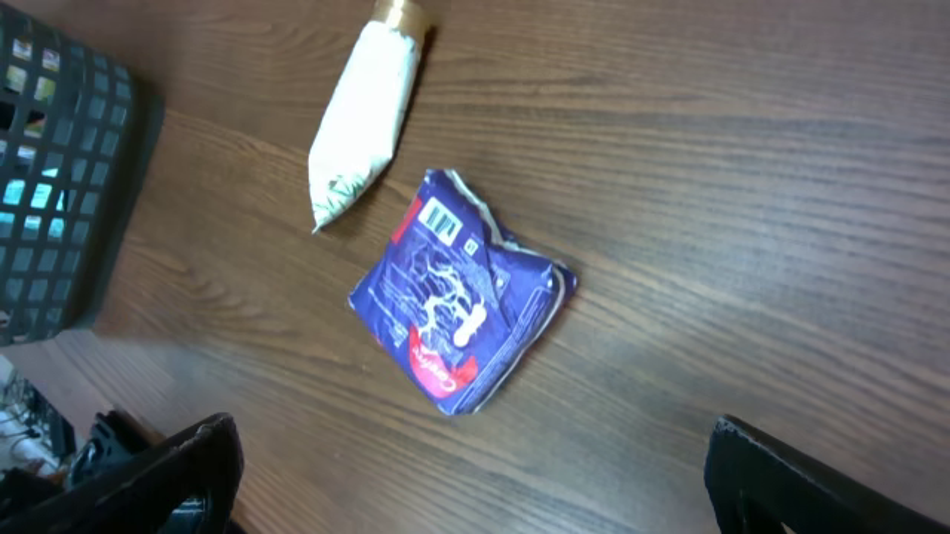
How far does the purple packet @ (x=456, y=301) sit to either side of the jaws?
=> Probably 11 mm left.
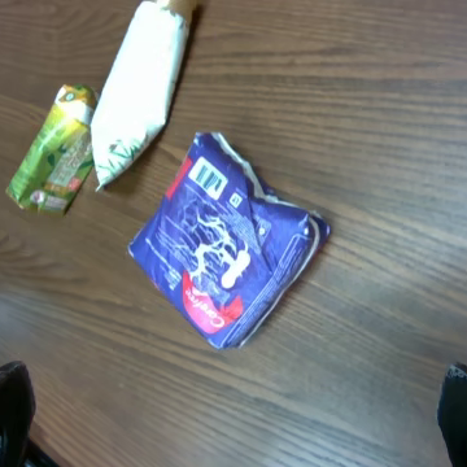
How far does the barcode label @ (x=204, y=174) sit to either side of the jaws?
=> Probably 24 mm left.
